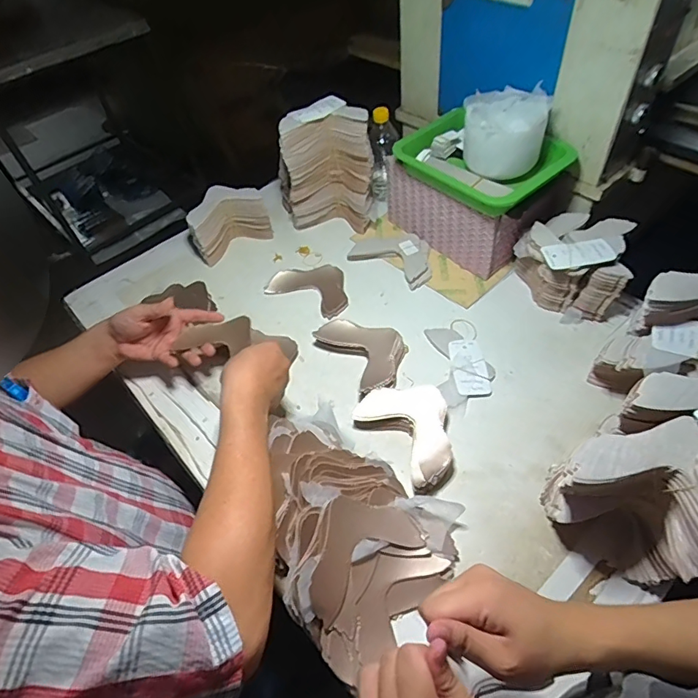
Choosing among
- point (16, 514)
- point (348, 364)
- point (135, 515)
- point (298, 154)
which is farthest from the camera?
point (298, 154)

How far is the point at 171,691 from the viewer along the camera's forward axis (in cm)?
35.5

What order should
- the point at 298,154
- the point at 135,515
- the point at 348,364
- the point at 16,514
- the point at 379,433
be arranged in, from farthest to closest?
the point at 298,154 > the point at 348,364 > the point at 379,433 > the point at 135,515 > the point at 16,514

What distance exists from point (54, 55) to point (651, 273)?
2.391 meters

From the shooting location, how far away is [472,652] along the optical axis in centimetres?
34.1

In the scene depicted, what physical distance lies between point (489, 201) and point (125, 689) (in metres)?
0.710

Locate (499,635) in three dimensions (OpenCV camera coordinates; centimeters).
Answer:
(10.9, 20.8, 34.5)

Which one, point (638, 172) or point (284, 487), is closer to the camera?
point (284, 487)

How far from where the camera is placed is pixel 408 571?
561 mm

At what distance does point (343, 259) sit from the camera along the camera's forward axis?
0.945m

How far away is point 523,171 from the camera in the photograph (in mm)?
784

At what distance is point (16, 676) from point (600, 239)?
0.888 m

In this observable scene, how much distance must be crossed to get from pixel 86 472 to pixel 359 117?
2.288ft

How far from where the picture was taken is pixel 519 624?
0.345 meters

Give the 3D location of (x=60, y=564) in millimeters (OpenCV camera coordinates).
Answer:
(-234, 174, 385)

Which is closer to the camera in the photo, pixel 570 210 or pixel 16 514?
pixel 16 514

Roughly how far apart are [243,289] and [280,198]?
0.271 m

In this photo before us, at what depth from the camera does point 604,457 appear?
0.475 meters

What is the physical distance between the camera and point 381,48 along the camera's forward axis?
122.7 centimetres

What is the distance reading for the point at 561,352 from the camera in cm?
78.2

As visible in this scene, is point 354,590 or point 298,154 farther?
point 298,154

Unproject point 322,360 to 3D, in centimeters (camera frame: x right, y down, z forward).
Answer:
(-4.4, 1.9, 79.2)

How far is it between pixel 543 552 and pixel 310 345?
0.459 meters
